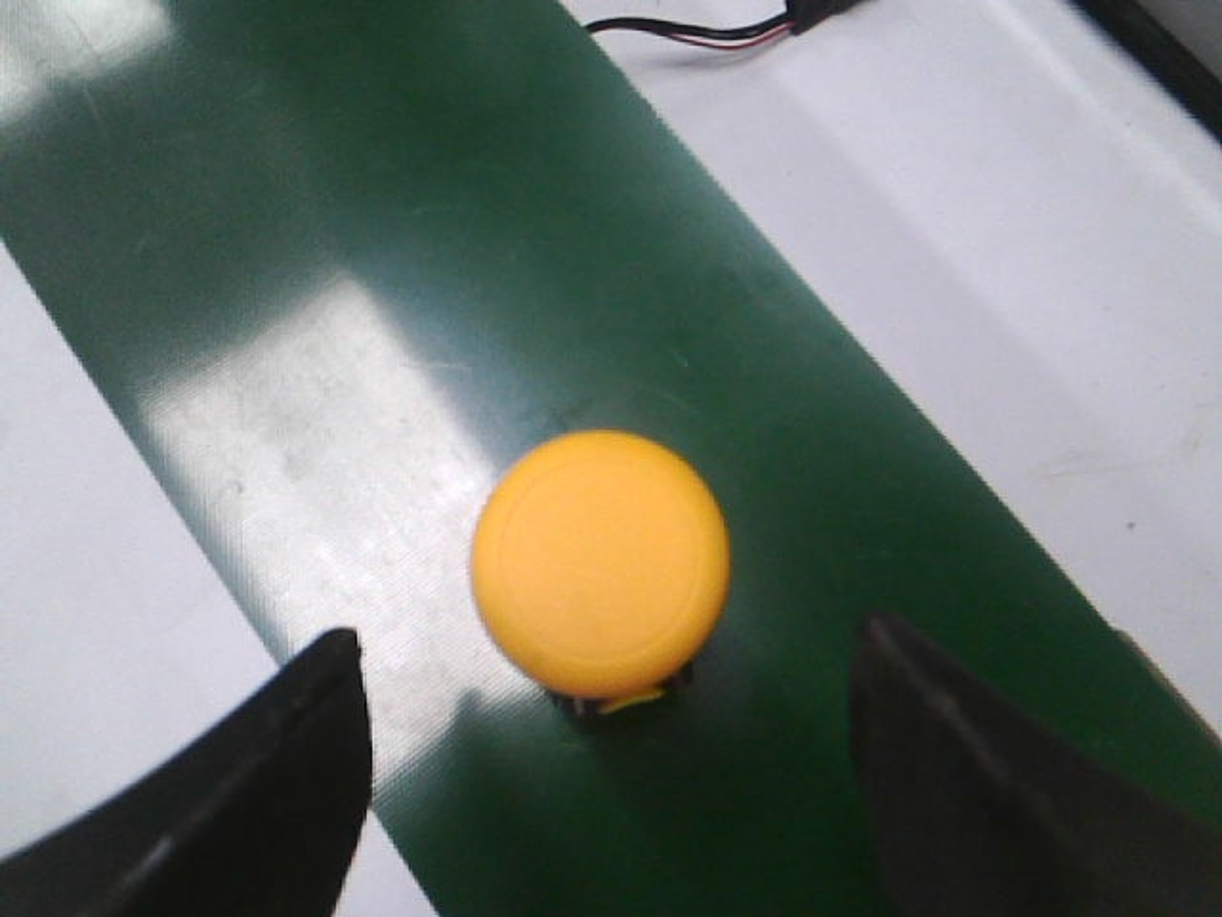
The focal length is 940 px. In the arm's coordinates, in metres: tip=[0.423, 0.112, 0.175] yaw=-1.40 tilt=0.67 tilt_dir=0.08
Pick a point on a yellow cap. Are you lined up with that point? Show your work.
Yellow cap: at (600, 558)
Going straight down, the gripper lands at: (616, 701)
Gap right in the picture ≈ -0.002 m
Gap up in the picture ≈ 0.021 m
Picture right, in the arm's axes = (cos(yaw), sin(yaw)) = (cos(-1.40), sin(-1.40)) = (0.170, -0.985)
Picture up, in the arm's axes = (-sin(yaw), cos(yaw)) = (0.985, 0.170)
Move = gap right × picture right + gap up × picture up = -0.002 × (0.170, -0.985) + 0.021 × (0.985, 0.170) = (0.020, 0.006) m
New position = tip + move = (0.423, 0.112) + (0.020, 0.006) = (0.443, 0.118) m
Distance to move = √(0.020² + 0.006²) = 0.021 m
Lined up (within 0.02 m)? 0.021 ≥ 0.02, so no
